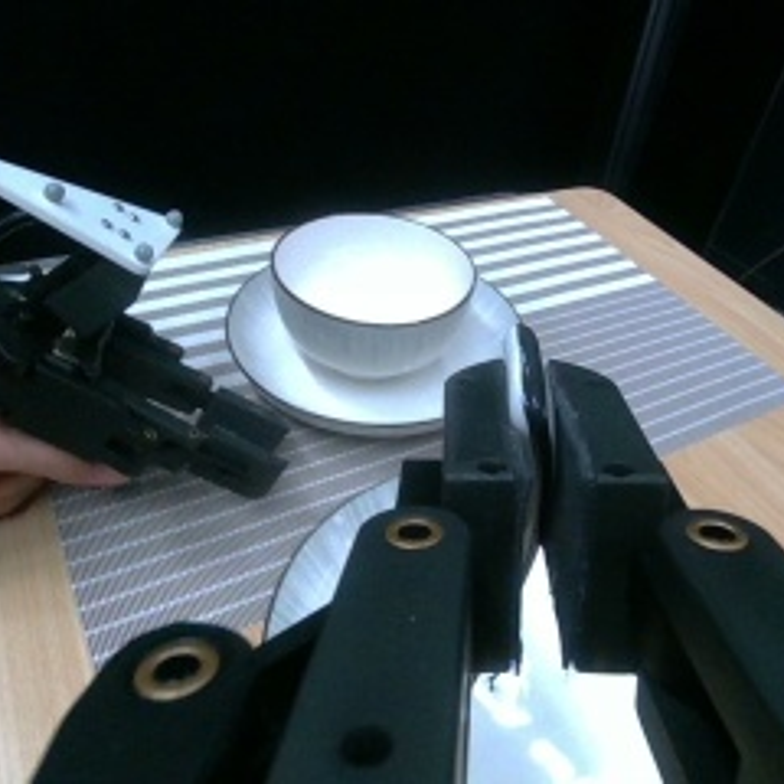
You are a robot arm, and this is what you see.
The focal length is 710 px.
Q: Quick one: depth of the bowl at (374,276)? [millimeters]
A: About 447 millimeters.
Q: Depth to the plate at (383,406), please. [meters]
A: About 0.407 meters.
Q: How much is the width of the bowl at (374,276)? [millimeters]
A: About 107 millimeters.
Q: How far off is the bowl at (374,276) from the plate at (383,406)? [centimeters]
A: About 9.1 centimeters.
